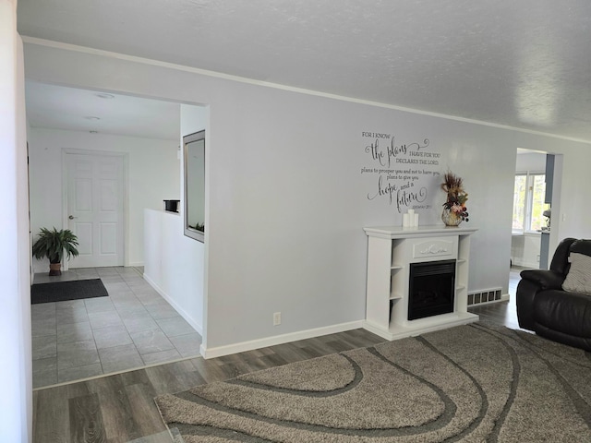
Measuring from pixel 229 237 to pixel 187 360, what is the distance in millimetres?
1028

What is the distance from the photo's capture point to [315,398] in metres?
2.53

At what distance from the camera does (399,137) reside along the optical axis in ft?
13.6

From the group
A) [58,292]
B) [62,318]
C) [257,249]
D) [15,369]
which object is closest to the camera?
[15,369]

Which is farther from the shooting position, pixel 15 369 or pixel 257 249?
pixel 257 249

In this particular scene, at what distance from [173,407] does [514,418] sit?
204cm

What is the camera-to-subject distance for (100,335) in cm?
364

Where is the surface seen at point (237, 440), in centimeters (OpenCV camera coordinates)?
(-31, 116, 209)

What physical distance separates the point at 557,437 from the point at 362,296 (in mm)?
2050

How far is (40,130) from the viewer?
6406mm

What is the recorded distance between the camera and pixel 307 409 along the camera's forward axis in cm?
239

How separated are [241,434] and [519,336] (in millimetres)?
2875

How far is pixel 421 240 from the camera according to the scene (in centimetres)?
389

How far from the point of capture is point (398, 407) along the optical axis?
2434 mm

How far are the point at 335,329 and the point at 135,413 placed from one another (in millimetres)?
1997

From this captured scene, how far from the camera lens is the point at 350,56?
265 cm

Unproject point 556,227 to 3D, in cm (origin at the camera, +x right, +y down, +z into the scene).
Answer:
(393, 9, 595)

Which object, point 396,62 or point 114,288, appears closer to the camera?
point 396,62

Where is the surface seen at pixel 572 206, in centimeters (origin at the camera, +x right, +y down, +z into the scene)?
(426, -23, 606)

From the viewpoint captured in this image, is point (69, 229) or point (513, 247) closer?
point (69, 229)

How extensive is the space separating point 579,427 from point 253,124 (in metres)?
2.98

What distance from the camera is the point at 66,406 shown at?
2.44 meters

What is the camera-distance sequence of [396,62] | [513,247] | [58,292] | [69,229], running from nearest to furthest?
[396,62] < [58,292] < [69,229] < [513,247]
